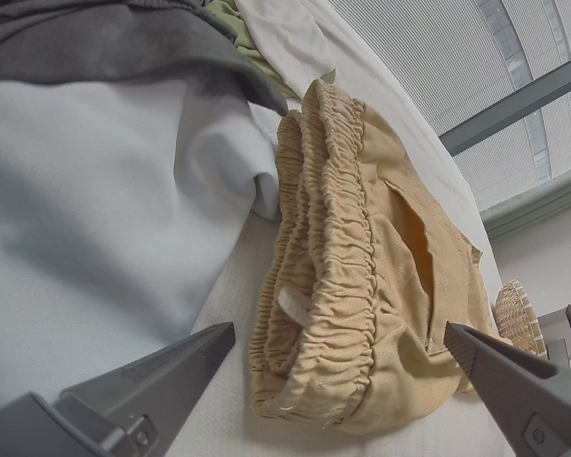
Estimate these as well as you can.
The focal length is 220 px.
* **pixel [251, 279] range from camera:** 4.0 inches
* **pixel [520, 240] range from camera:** 47.7 inches
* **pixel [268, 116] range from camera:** 5.7 inches
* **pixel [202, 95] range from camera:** 3.3 inches
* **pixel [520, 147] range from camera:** 34.0 inches
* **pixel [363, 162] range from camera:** 4.1 inches
